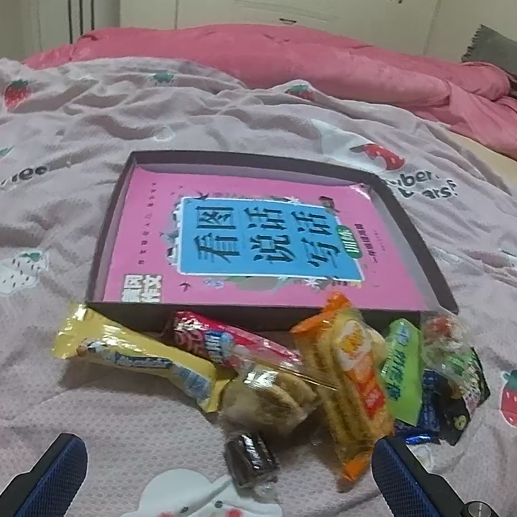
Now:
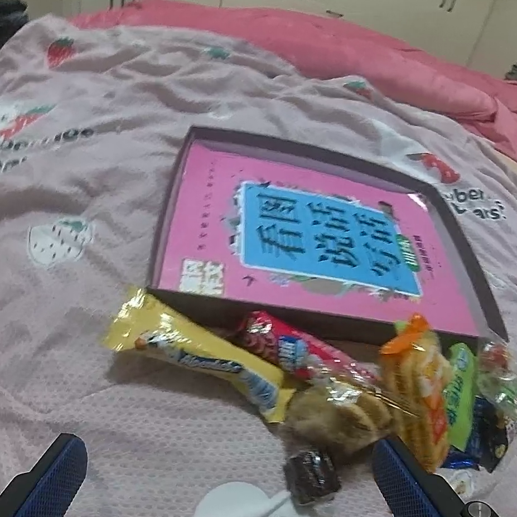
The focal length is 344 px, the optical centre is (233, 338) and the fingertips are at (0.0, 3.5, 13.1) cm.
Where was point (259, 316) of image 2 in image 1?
[184, 315]
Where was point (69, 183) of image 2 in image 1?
[25, 219]
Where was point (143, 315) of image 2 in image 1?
[83, 326]
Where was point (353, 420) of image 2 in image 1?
[274, 400]
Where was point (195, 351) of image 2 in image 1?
[127, 352]
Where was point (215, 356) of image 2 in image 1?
[145, 355]
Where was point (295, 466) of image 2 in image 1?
[230, 450]
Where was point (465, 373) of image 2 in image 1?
[408, 347]
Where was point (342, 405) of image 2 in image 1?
[260, 386]
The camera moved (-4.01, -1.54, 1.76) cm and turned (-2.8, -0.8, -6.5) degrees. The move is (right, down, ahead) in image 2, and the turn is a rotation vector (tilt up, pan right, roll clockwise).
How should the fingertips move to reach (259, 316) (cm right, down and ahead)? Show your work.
Same point in image 1: (184, 315)
Lens distortion: small
With the camera's turn undone = (184, 315) rotated by (2.8, 0.8, 6.5) degrees = (193, 293)
Disparity in x = 193 - 259 = -66 px
Pixels from centre = 193 - 233 = -40 px
Depth = (focal length * move right - pixels from centre * move ahead) / disparity = (344 * (-4.01) - (-40) * 1.76) / (-66) = (-1379.44 - (-70.4)) / (-66) = -1309.04 / (-66) = 19.8 cm
Right of the camera = (x - centre x) * depth / focal length = (259 - 233) * 19.8 / 344 = 1.5 cm
Down from the camera = (y - centre y) * depth / focal length = (316 - 338) * 19.8 / 344 = -1.3 cm
From the fingertips = (right, down, depth) - fingertips = (1.5, -1.3, 19.8) - (0.0, 3.5, 13.1) = (1.5, -4.8, 6.7) cm
Between the fingers? no
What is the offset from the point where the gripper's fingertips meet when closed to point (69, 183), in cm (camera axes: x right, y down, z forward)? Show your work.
Same point in image 1: (25, 219)
Lens distortion: too large to triangulate
Depth by eye: about 26.0 cm
Right of the camera: about -14.6 cm
Down from the camera: about -13.9 cm
From the fingertips = (right, down, depth) - fingertips = (-14.6, -13.9, 26.0) - (0.0, 3.5, 13.1) = (-14.6, -17.4, 12.9) cm
Between the fingers? no
